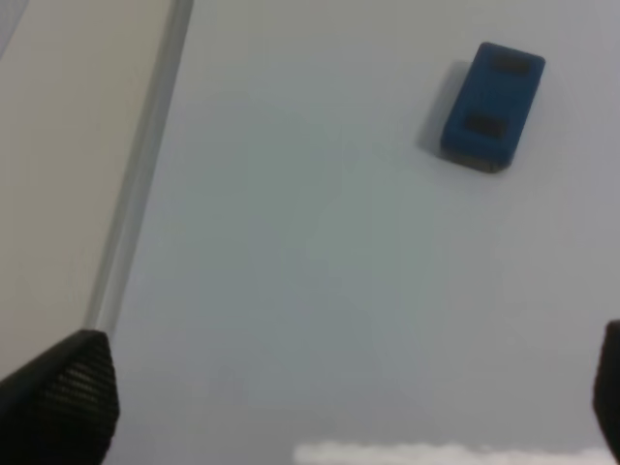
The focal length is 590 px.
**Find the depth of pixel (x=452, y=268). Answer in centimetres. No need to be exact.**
42 cm

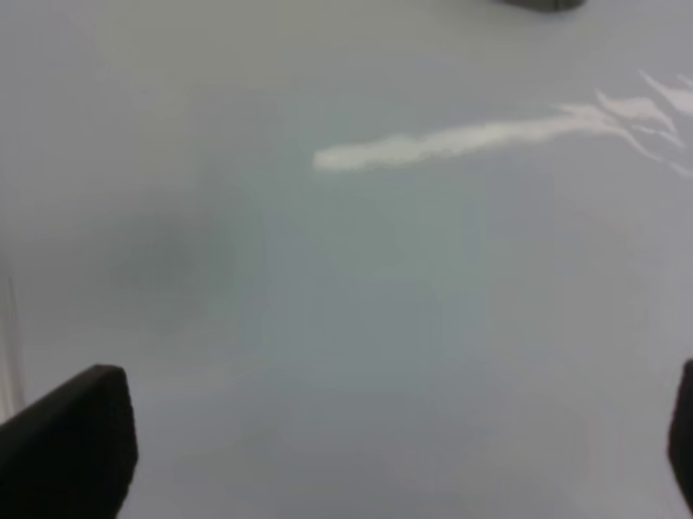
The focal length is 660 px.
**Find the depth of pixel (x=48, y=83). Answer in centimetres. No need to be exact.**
29 cm

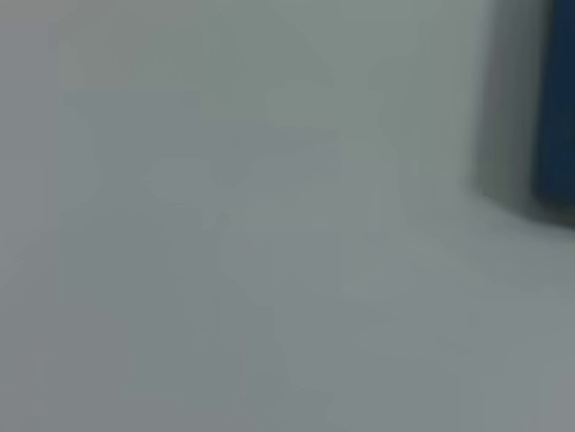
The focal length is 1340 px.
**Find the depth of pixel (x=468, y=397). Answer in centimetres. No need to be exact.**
41 cm

